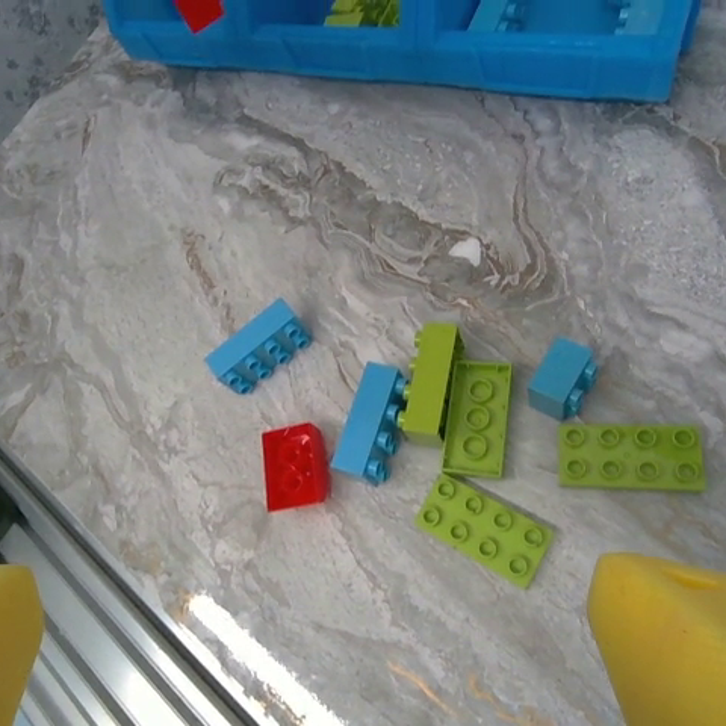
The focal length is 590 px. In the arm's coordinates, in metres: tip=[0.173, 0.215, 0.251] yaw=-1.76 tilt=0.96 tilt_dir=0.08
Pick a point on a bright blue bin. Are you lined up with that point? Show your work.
Bright blue bin: pixel (566, 49)
Where the gripper would land if lowered straight down: (487, 636)
Offset right in the image ≈ 0.097 m
Offset up in the image ≈ 0.306 m
Image right, in the arm's axes = (cos(yaw), sin(yaw)) = (cos(-1.76), sin(-1.76)) = (-0.188, -0.982)
Image up, in the arm's axes = (-sin(yaw), cos(yaw)) = (0.982, -0.188)
Move = offset right · image right + offset up · image up = 0.097 · (-0.188, -0.982) + 0.306 · (0.982, -0.188) = (0.282, -0.153) m
New position = tip + move = (0.173, 0.215) + (0.282, -0.153) = (0.455, 0.062) m
Length of the move = √(0.282² + (-0.153)²) = 0.321 m
Lined up (within 0.02 m)? 0.321 ≥ 0.02, so no
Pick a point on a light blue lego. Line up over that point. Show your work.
Light blue lego: pixel (269, 339)
Where the gripper would land if lowered straight down: (487, 636)
Offset right in the image ≈ -0.104 m
Offset up in the image ≈ 0.171 m
Image right, in the arm's axes = (cos(yaw), sin(yaw)) = (cos(-1.76), sin(-1.76)) = (-0.188, -0.982)
Image up, in the arm's axes = (-sin(yaw), cos(yaw)) = (0.982, -0.188)
Move = offset right · image right + offset up · image up = -0.104 · (-0.188, -0.982) + 0.171 · (0.982, -0.188) = (0.187, 0.070) m
New position = tip + move = (0.173, 0.215) + (0.187, 0.070) = (0.360, 0.285) m
Length of the move = √(0.187² + 0.070²) = 0.200 m
Lined up before moving (within 0.02 m)? 0.200 ≥ 0.02, so no
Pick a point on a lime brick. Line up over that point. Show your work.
Lime brick: pixel (462, 515)
Where the gripper would land if lowered straight down: (487, 636)
Offset right in the image ≈ -0.004 m
Offset up in the image ≈ 0.058 m
Image right, in the arm's axes = (cos(yaw), sin(yaw)) = (cos(-1.76), sin(-1.76)) = (-0.188, -0.982)
Image up, in the arm's axes = (-sin(yaw), cos(yaw)) = (0.982, -0.188)
Move = offset right · image right + offset up · image up = -0.004 · (-0.188, -0.982) + 0.058 · (0.982, -0.188) = (0.058, -0.007) m
New position = tip + move = (0.173, 0.215) + (0.058, -0.007) = (0.231, 0.208) m
Length of the move = √(0.058² + (-0.007)²) = 0.058 m
Lined up before moving (within 0.02 m)? 0.058 ≥ 0.02, so no
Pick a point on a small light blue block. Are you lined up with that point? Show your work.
Small light blue block: pixel (566, 374)
Where the gripper would land if lowered straight down: (487, 636)
Offset right in the image ≈ 0.059 m
Offset up in the image ≈ 0.116 m
Image right, in the arm's axes = (cos(yaw), sin(yaw)) = (cos(-1.76), sin(-1.76)) = (-0.188, -0.982)
Image up, in the arm's axes = (-sin(yaw), cos(yaw)) = (0.982, -0.188)
Move = offset right · image right + offset up · image up = 0.059 · (-0.188, -0.982) + 0.116 · (0.982, -0.188) = (0.103, -0.080) m
New position = tip + move = (0.173, 0.215) + (0.103, -0.080) = (0.276, 0.135) m
Length of the move = √(0.103² + (-0.080)²) = 0.130 m
Lined up (within 0.02 m)? 0.130 ≥ 0.02, so no
